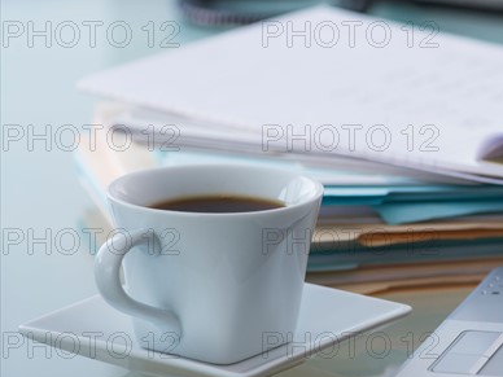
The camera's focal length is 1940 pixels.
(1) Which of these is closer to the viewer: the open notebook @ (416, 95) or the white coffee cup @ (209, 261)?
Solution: The white coffee cup.
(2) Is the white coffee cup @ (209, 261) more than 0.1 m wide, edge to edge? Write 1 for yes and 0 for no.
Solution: 0
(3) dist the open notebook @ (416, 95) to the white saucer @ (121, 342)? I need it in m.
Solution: 0.316 m.
